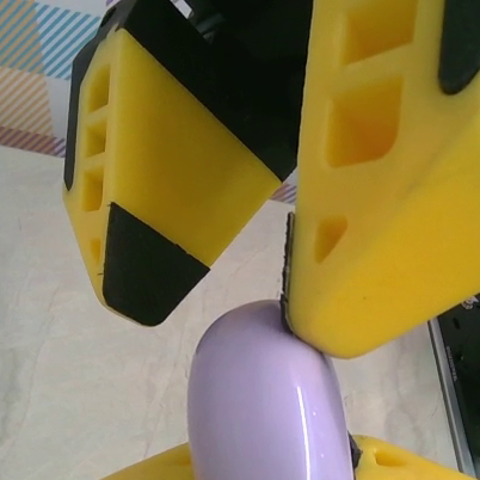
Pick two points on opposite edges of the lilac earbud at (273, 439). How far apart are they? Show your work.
Actual size ≈ 2.1 cm
Endpoints: (191, 452), (345, 429)
Size in the image = √((345 − 191)² + (452 − 429)²) = 156 px
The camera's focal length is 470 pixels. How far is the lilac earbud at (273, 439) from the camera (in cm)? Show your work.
Distance from the camera = focal length × actual size / size in the image = 470 × 2.1 / 156 = 6.3 cm
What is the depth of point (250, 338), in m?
0.07
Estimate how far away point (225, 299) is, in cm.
49.4
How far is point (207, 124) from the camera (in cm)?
11.6
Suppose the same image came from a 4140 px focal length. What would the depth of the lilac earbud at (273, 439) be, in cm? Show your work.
Distance from the camera = focal length × actual size / size in the image = 4140 × 2.1 / 156 = 55.7 cm
